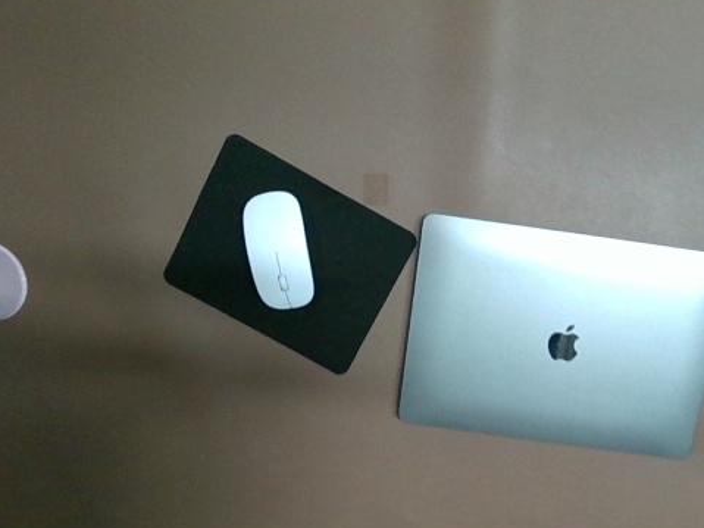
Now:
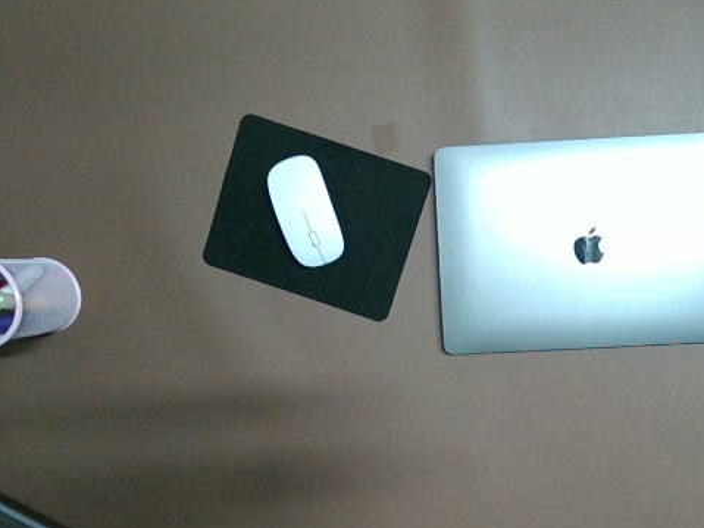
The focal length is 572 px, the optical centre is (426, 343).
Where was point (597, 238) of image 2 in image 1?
[573, 337]
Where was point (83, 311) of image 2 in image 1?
[27, 303]
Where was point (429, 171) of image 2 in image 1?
[416, 233]
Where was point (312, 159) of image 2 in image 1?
[294, 197]
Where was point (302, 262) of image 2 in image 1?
[266, 302]
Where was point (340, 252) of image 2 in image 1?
[308, 299]
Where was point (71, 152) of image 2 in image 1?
[34, 135]
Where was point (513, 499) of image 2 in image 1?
out of view
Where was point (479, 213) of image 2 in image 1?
[459, 288]
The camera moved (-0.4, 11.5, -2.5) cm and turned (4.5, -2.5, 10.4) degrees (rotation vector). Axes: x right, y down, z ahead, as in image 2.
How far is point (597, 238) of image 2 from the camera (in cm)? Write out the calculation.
In image 1: (573, 337)
Lens distortion: small
Without the rotation = (573, 337) rotated by (-4.5, 2.5, -10.4) degrees = (600, 353)
Shift in y = 353 − 238 = 115 px
Pixels from centre = 353 − 343 = 10 px
Depth = (focal length × move down − pixels from centre × move ahead) / shift = (572 × 11.5 − 10 × (-2.5)) / 115 = (6578 − (-25)) / 115 = 6603 / 115 = 57.4 cm
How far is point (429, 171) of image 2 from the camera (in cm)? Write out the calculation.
In image 1: (416, 233)
Lens distortion: small
Without the rotation = (416, 233) rotated by (-4.5, 2.5, -10.4) degrees = (425, 280)
Shift in y = 280 − 171 = 109 px
Pixels from centre = 280 − 343 = -63 px
Depth = (focal length × move down − pixels from centre × move ahead) / shift = (572 × 11.5 − (-63) × (-2.5)) / 109 = (6578 − 157.5) / 109 = 6420.5 / 109 = 58.9 cm
